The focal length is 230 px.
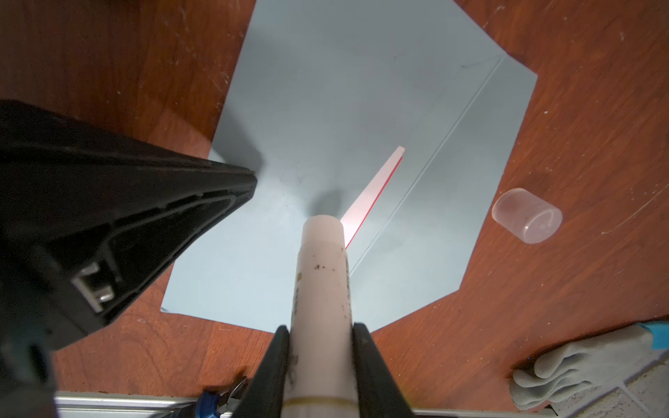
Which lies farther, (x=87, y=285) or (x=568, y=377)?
(x=568, y=377)

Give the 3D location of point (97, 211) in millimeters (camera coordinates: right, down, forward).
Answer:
(-58, 2, 61)

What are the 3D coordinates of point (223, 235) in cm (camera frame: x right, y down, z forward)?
(-5.8, 1.8, 14.1)

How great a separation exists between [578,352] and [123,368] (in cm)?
45.8

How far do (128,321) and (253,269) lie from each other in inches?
3.84

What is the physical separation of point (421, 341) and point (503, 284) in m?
0.089

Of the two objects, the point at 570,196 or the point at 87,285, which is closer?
the point at 87,285

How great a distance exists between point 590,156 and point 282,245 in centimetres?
20.6

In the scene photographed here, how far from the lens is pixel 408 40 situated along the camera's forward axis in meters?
0.106

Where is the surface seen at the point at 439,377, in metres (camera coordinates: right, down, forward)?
(0.139, 0.190, 0.274)

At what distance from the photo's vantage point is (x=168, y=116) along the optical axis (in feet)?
0.355

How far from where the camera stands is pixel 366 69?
10.9 centimetres

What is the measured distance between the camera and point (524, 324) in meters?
0.241

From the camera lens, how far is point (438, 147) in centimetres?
13.3

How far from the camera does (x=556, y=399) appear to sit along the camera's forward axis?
1.024 ft

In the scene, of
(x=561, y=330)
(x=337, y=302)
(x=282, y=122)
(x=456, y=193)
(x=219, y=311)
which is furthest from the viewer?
(x=561, y=330)

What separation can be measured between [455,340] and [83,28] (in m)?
0.335

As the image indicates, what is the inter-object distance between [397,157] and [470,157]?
0.047m

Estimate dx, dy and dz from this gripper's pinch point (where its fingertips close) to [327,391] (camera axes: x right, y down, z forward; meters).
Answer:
(0.003, -0.003, -0.031)

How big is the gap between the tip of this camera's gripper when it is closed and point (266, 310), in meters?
0.096

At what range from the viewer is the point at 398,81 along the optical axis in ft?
0.371

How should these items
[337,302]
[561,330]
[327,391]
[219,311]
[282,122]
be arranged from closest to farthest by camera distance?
[327,391]
[337,302]
[282,122]
[219,311]
[561,330]

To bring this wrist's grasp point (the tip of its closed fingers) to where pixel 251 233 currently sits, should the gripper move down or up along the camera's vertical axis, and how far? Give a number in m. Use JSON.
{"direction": "up", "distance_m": 0.034}

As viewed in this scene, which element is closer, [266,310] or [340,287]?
[340,287]

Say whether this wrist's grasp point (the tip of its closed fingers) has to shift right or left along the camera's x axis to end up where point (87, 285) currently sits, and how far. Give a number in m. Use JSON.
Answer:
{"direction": "left", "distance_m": 0.071}

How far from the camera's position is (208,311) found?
170 mm

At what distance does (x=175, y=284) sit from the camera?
154 mm
